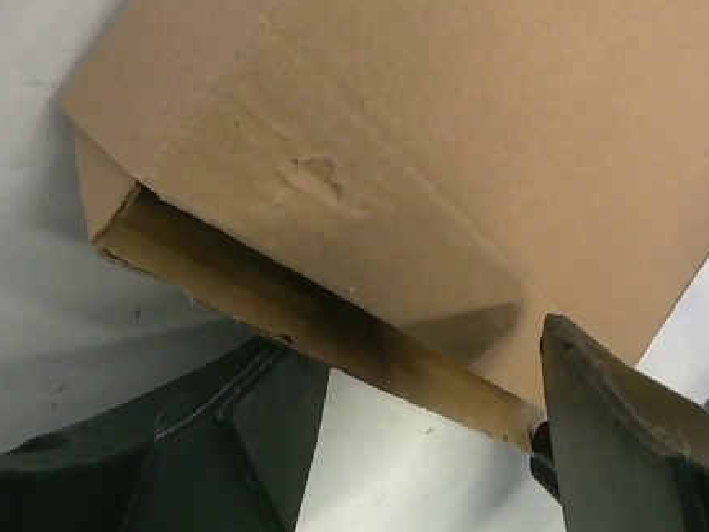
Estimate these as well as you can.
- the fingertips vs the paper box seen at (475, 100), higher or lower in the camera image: lower
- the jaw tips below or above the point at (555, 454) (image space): above
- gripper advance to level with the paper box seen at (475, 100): 0.011 m
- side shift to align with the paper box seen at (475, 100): 0.009 m to the right
